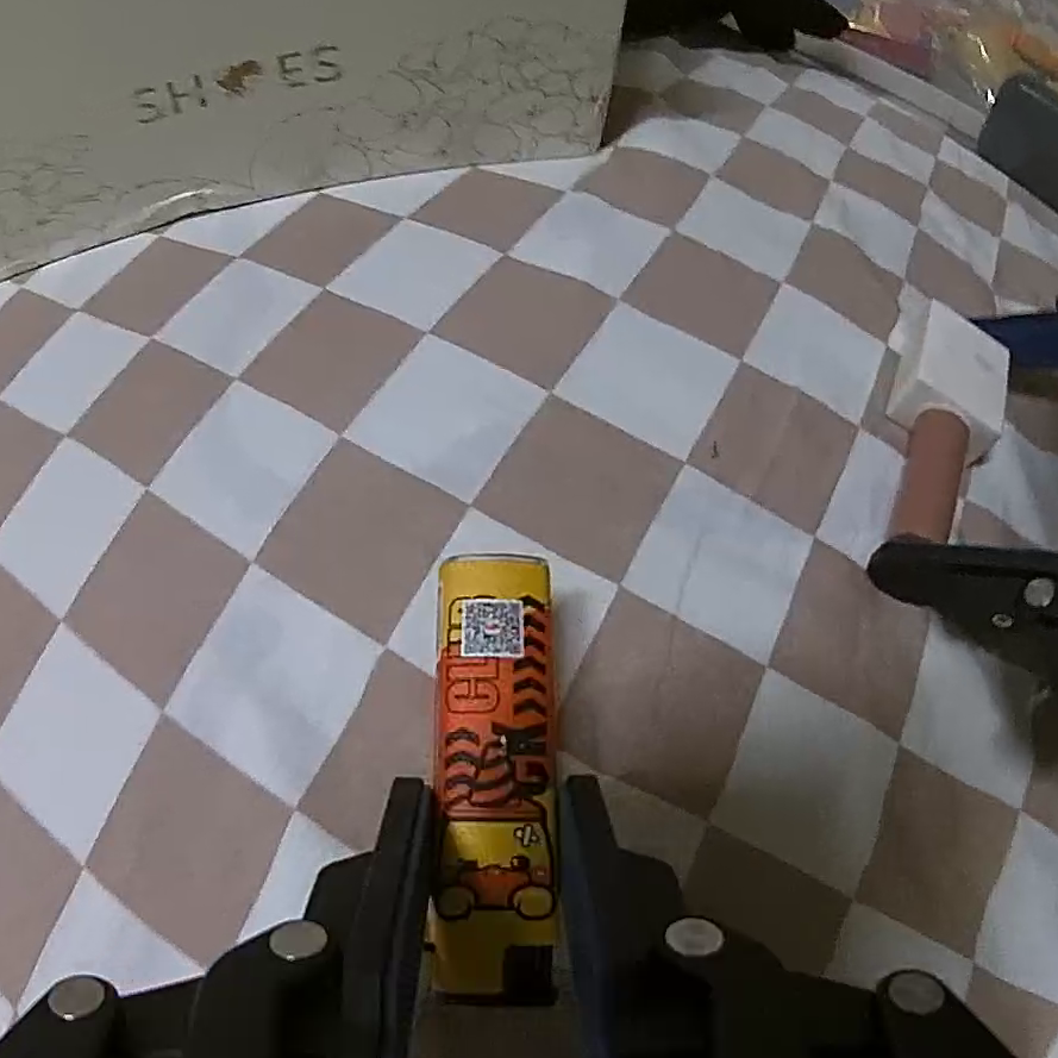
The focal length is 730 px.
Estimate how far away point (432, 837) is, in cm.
10.9
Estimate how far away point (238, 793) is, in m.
0.142
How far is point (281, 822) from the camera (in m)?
0.140
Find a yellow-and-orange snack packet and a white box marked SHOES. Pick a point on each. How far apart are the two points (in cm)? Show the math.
Yellow-and-orange snack packet: pixel (496, 705), depth ≈ 12.2 cm
White box marked SHOES: pixel (187, 110), depth ≈ 17.1 cm
Gap across the image ≈ 19.4 cm
Depth gap = 17.1 − 12.2 = 4.9 cm
Total distance = √(gap across the image² + depth gap²) = √(19.4² + 4.9²) = 20.0 cm
